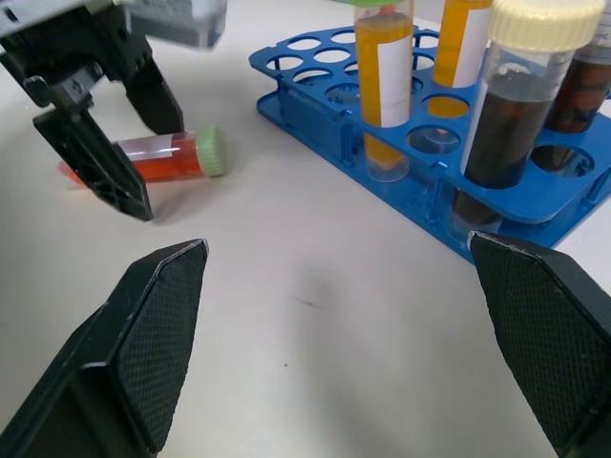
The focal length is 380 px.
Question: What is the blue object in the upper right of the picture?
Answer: It is a rack with round holes for holding tubes.

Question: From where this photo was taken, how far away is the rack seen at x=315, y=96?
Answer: roughly 9.8 inches

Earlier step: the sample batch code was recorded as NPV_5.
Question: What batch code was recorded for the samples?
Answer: The recorded batch code was NPV_5.

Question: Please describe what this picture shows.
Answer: A black gripper reaches for a capped tube of red-orange liquid on a white surface, next to a blue rack holding several more tubes, with another gripper's dark fingers in the foreground.

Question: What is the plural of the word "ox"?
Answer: The plural of "ox" is "oxen".

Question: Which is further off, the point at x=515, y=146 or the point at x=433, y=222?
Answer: the point at x=433, y=222

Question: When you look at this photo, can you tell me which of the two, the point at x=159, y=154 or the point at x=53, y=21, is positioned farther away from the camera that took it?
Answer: the point at x=159, y=154

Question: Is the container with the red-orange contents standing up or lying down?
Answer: Lying on its side

